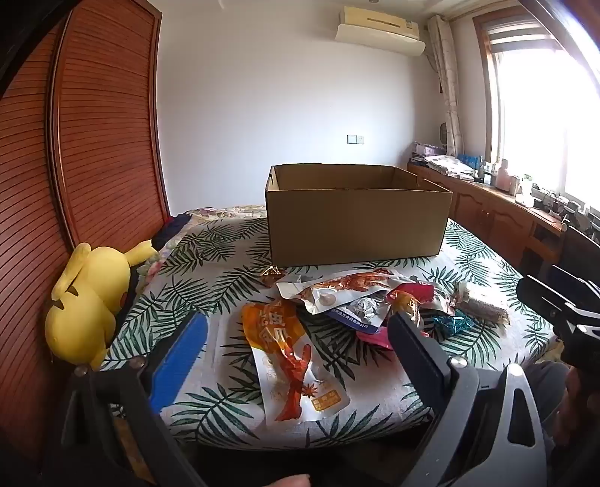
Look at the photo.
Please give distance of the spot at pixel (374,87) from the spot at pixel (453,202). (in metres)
Approx. 1.300 metres
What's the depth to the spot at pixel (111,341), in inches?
Approx. 16.9 inches
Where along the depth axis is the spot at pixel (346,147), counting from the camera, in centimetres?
Approx. 201.3 centimetres
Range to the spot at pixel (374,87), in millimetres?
Approx. 1722 millimetres
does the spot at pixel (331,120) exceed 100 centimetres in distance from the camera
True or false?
True
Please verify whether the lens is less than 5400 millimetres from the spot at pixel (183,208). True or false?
True
